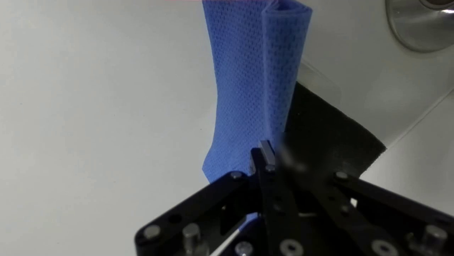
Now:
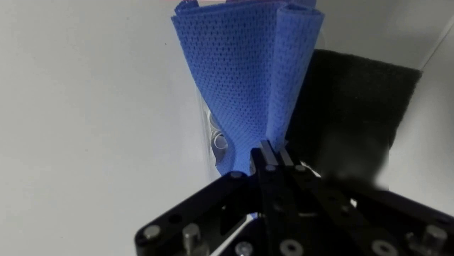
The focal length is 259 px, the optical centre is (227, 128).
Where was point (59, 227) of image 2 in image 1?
[60, 237]
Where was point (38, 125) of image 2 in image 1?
[89, 160]
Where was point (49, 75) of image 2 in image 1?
[115, 131]
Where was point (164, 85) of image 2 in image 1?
[187, 156]
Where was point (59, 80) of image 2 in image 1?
[120, 136]
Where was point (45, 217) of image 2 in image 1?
[54, 227]
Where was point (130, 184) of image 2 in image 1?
[131, 217]
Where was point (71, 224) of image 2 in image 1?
[71, 237]
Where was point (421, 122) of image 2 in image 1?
hidden
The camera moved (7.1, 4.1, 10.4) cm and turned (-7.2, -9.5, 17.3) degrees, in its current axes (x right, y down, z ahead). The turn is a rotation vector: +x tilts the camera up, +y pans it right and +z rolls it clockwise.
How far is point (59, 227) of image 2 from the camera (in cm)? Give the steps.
Same point in image 1: (60, 237)
Lens distortion: small
Corrected for the turn = (60, 237) rotated by (7.2, 9.5, -17.3) degrees = (151, 227)
Disparity in x = 151 − 59 = 92 px
Pixels from centre = 151 − 227 = -76 px
Depth = (focal length × move right − pixels from centre × move ahead) ÷ disparity = (259 × 7.1 − (-76) × 10.4) ÷ 92 = (1838.9 − (-790.4)) ÷ 92 = 2629.3 ÷ 92 = 28.6 cm
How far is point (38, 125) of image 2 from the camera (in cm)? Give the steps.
Same point in image 1: (89, 160)
Lens distortion: small
Corrected for the turn = (89, 160) rotated by (7.2, 9.5, -17.3) degrees = (151, 157)
Disparity in x = 151 − 38 = 113 px
Pixels from centre = 151 − 227 = -76 px
Depth = (focal length × move right − pixels from centre × move ahead) ÷ disparity = (259 × 7.1 − (-76) × 10.4) ÷ 113 = (1838.9 − (-790.4)) ÷ 113 = 2629.3 ÷ 113 = 23.3 cm
